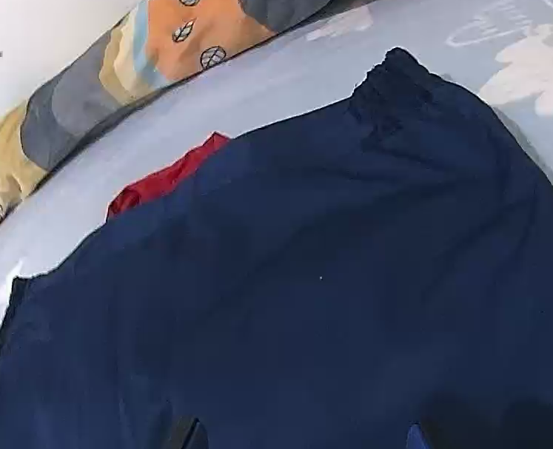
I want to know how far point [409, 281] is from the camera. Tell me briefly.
Somewhere near 23.4 cm.
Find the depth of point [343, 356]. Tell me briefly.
I'd say 22.8 cm.
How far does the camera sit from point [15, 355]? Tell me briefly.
Approximately 43.6 cm.
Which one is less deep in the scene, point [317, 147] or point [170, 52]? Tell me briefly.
Looks like point [317, 147].
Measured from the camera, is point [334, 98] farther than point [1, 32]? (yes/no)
No.
